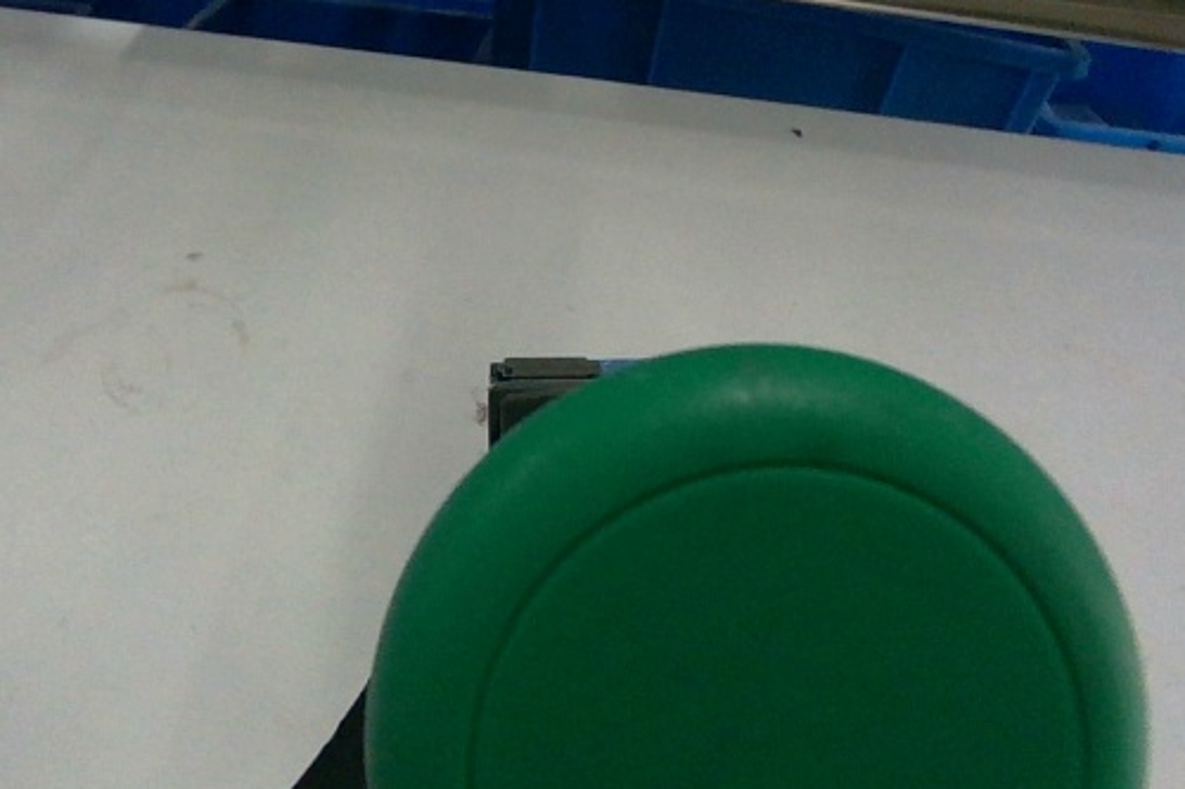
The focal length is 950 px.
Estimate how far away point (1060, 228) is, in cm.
46.6
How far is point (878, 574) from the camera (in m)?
0.066
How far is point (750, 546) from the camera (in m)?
0.066
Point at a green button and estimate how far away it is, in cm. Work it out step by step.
Position in the image: (754, 640)
Opposite edges: (382, 626), (1131, 626)
Span in the image = 1131 - 382 = 749 px
Actual span ≈ 5.6 cm
Depth = focal length · actual span / span in the image = 950 · 5.6 / 749 = 7.1 cm
